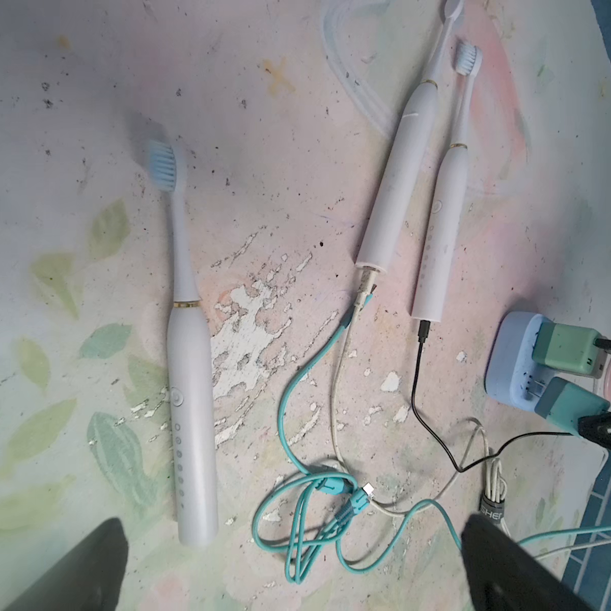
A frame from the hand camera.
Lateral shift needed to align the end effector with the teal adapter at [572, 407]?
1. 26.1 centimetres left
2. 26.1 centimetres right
2. 26.1 centimetres right
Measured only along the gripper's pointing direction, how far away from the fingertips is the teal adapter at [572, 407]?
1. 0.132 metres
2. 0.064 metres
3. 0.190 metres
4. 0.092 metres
3. 0.190 metres
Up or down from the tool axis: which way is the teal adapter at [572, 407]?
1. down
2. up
1. down
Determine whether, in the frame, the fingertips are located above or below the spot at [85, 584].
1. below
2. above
2. above
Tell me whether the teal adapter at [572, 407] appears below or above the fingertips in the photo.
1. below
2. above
2. above
